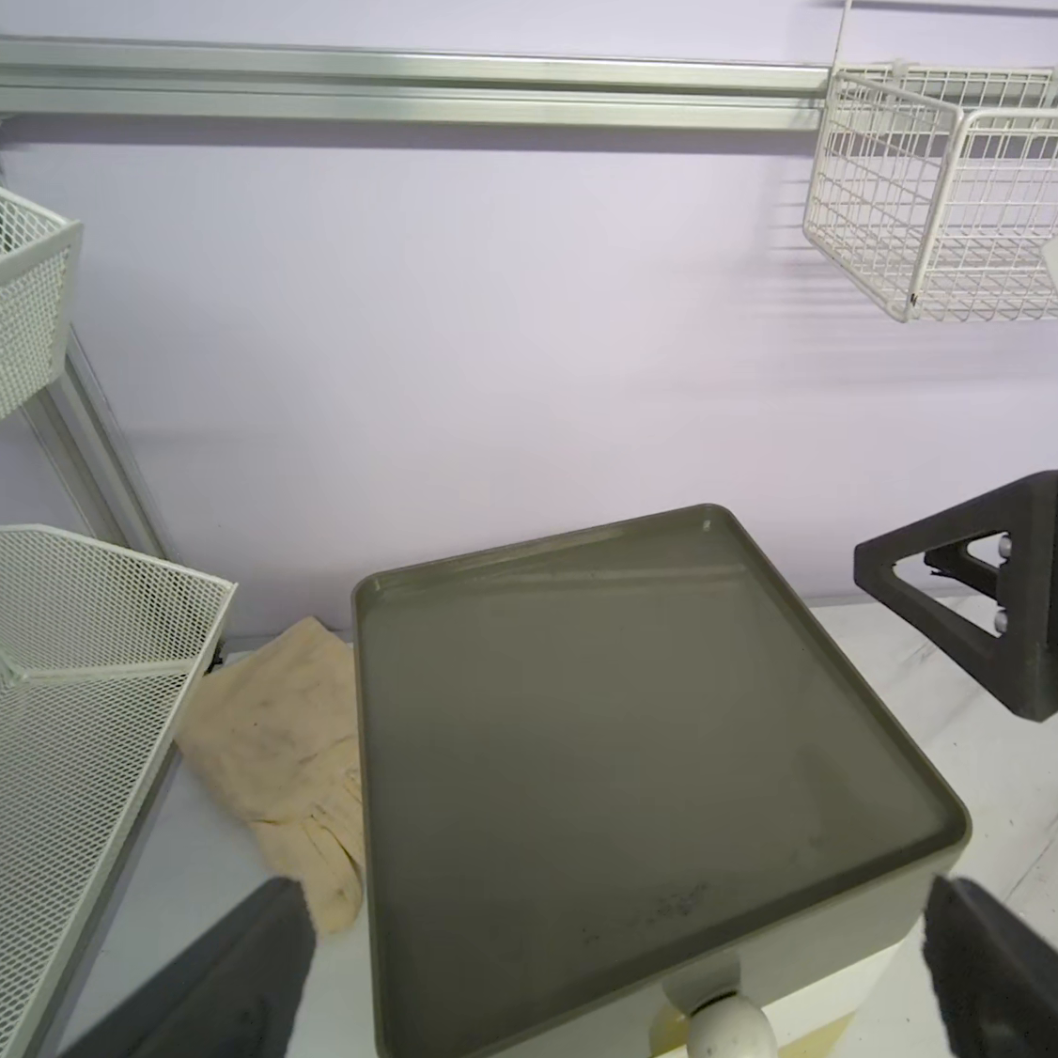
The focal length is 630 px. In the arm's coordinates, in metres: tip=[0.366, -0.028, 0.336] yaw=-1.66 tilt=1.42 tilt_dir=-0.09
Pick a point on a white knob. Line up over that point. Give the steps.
White knob: at (731, 1038)
Spot straight below the gripper: below the image
Error right in the image ≈ 0.035 m
Error up in the image ≈ 0.030 m
Image right, in the arm's axes = (cos(yaw), sin(yaw)) = (cos(-1.66), sin(-1.66)) = (-0.089, -0.996)
Image up, in the arm's axes = (-sin(yaw), cos(yaw)) = (0.996, -0.089)
Move = error right × image right + error up × image up = 0.035 × (-0.089, -0.996) + 0.030 × (0.996, -0.089) = (0.027, -0.038) m
Target = tip + move = (0.366, -0.028) + (0.027, -0.038) = (0.393, -0.066) m
Distance to move = √(0.027² + (-0.038)²) = 0.047 m
Lined up before the move (within 0.02 m)? 0.047 ≥ 0.02, so no
